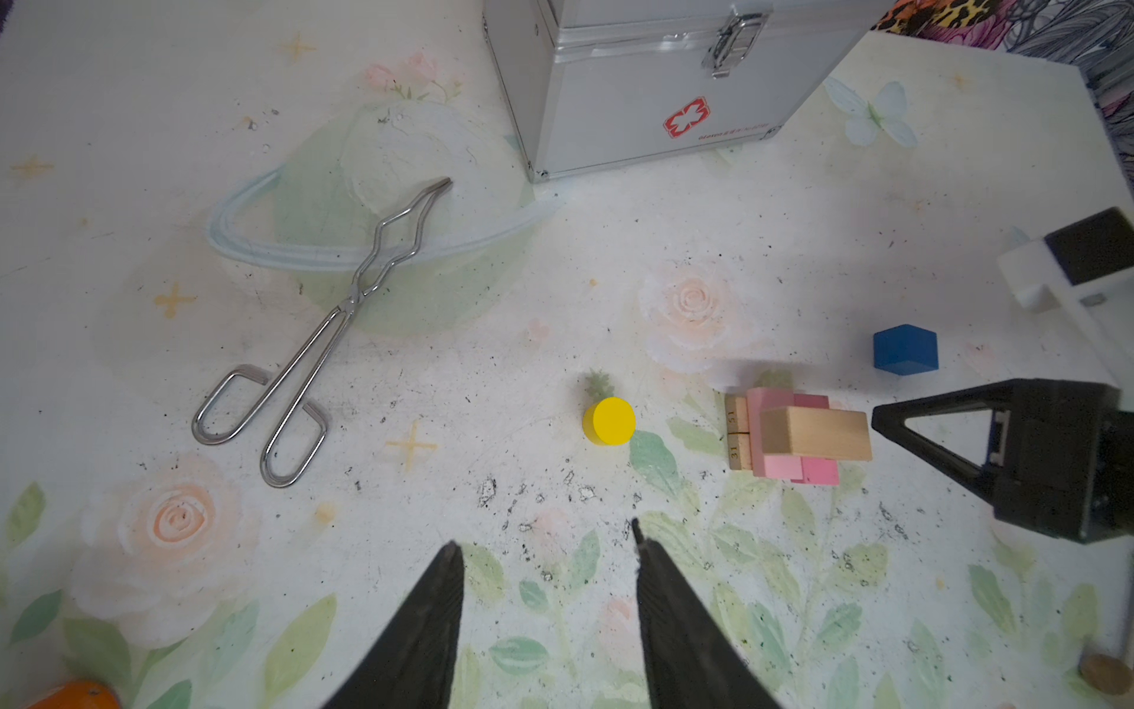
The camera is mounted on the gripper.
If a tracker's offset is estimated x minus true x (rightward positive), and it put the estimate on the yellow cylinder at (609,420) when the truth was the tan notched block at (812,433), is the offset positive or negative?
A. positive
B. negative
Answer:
B
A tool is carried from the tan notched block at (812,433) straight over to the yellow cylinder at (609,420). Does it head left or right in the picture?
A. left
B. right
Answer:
A
